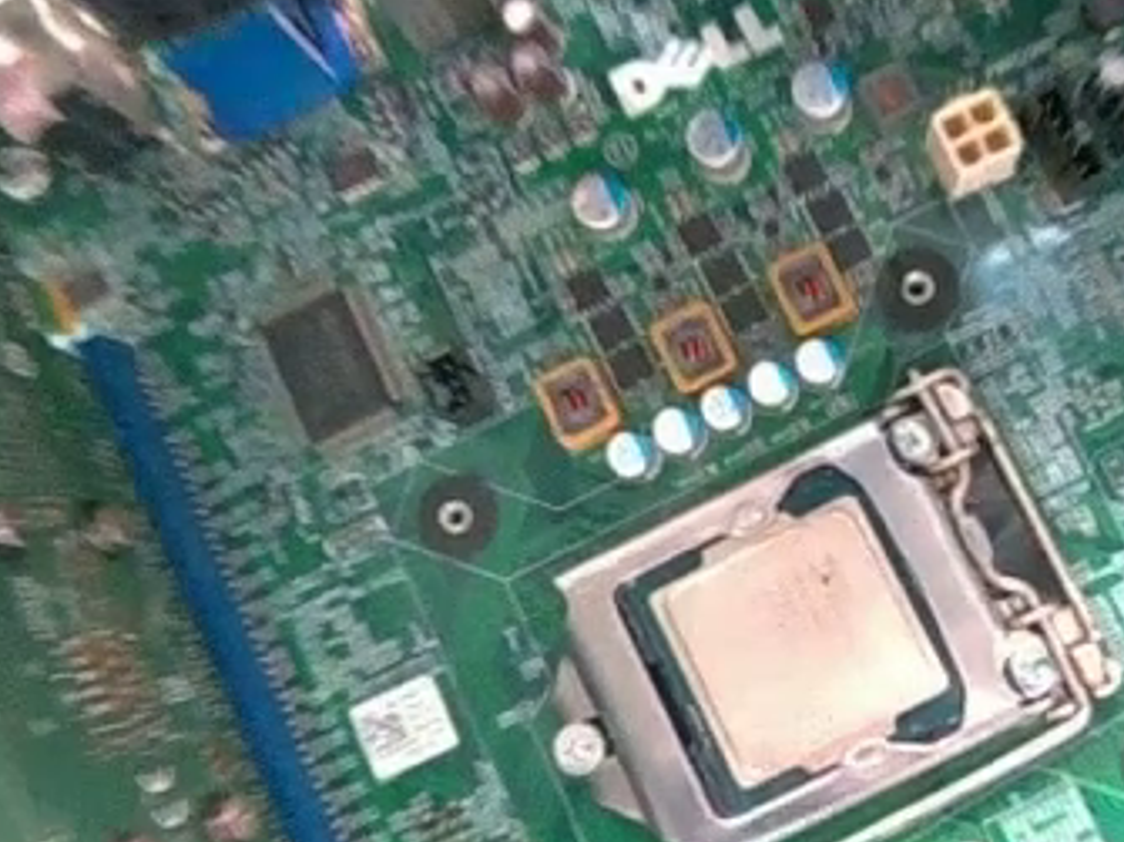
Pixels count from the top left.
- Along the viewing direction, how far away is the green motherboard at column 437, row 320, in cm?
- Roughly 20.0 centimetres.
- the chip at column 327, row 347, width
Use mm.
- Roughly 16 millimetres.
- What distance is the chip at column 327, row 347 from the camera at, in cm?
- Roughly 19.8 centimetres.
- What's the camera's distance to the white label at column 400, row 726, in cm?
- Roughly 19.2 centimetres.
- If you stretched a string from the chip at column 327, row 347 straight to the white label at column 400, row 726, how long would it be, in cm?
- Roughly 5.7 centimetres.
